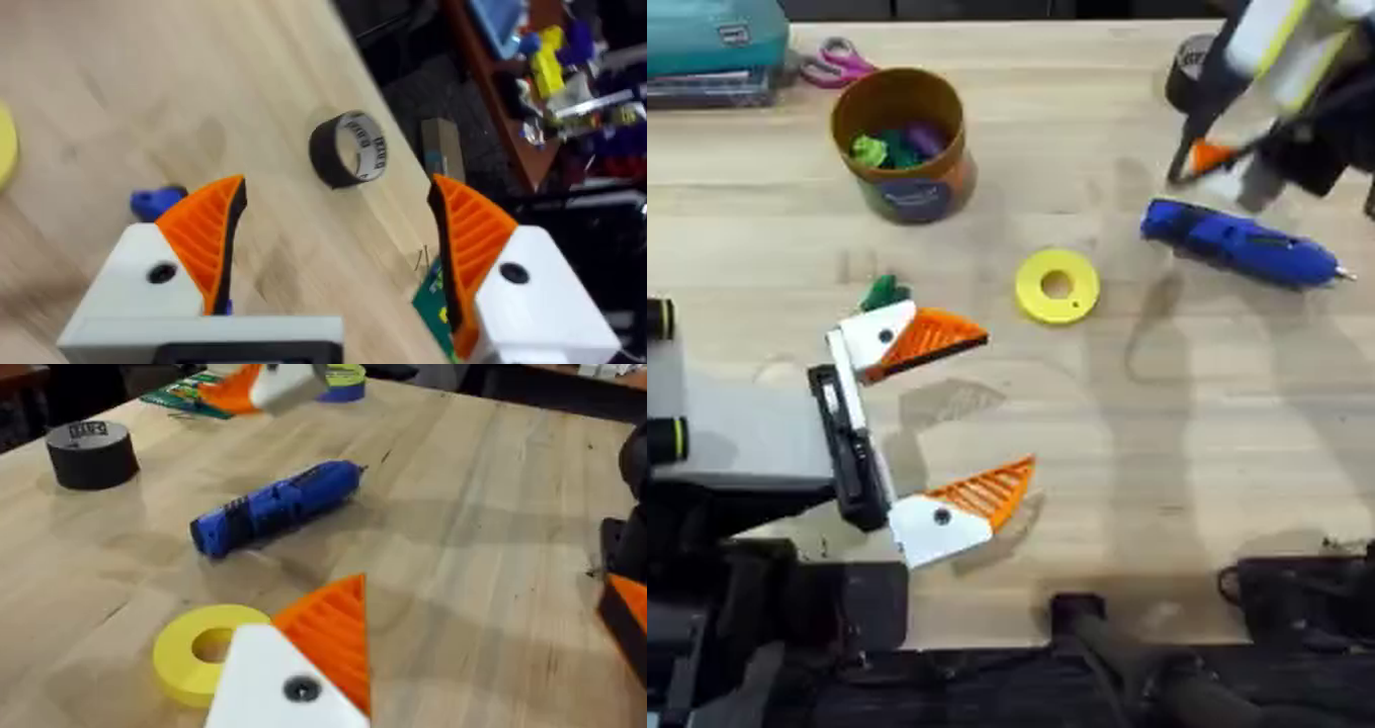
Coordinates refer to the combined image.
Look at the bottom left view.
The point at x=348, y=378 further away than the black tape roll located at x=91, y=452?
Yes
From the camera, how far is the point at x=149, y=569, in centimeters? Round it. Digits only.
47
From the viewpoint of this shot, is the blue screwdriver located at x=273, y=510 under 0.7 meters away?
Yes
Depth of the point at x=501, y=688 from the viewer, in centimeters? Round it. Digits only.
36
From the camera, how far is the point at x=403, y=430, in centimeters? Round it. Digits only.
77
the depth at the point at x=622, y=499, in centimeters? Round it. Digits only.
61
